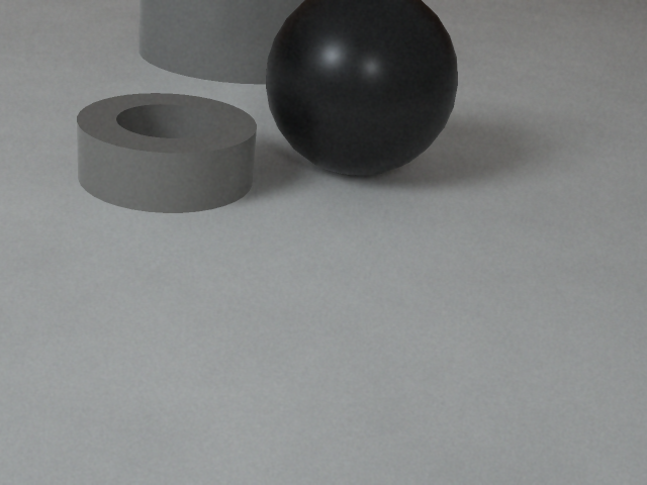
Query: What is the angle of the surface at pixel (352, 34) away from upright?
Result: 40 degrees
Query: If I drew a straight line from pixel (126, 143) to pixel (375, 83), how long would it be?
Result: 3.0 inches
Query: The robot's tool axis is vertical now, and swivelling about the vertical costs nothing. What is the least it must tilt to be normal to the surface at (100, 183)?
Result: 90 degrees
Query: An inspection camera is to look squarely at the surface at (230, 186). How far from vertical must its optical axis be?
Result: 90 degrees
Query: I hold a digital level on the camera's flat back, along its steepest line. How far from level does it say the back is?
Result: 64 degrees
